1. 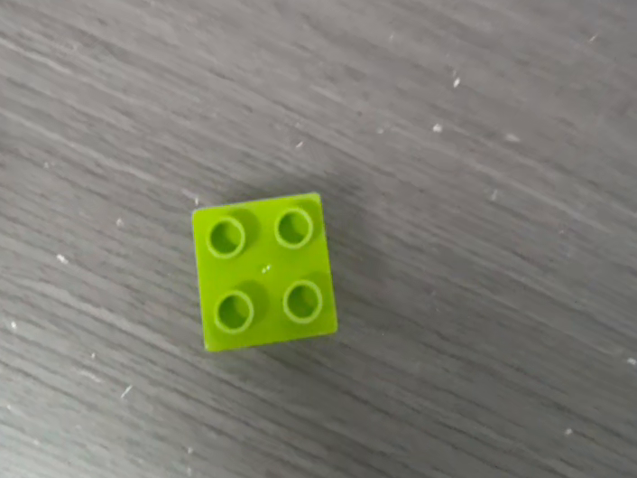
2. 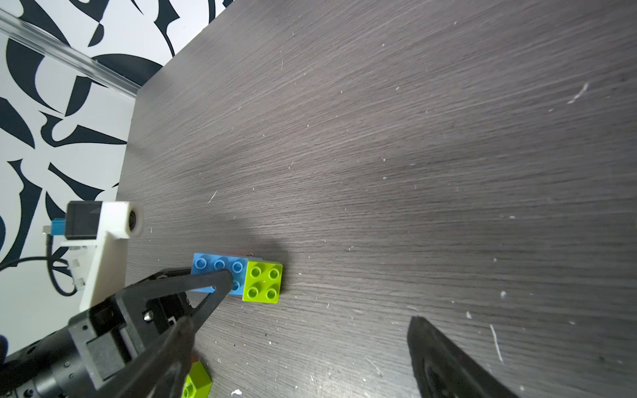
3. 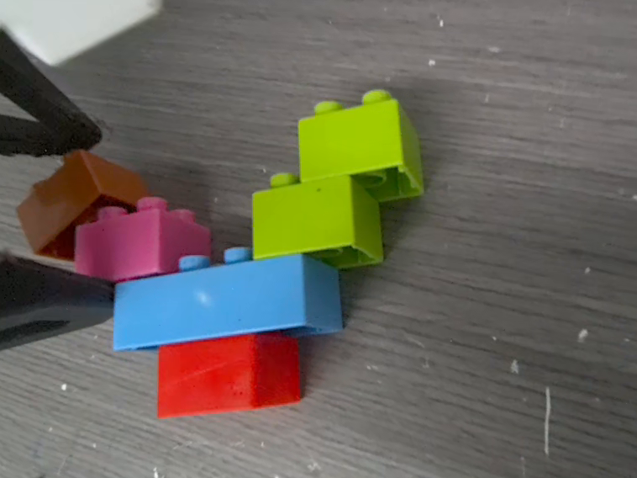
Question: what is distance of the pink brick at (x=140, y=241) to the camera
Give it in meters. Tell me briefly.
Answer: About 0.178 metres from the camera.

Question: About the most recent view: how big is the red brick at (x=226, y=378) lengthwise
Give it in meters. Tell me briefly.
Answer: Roughly 0.042 metres at its longest.

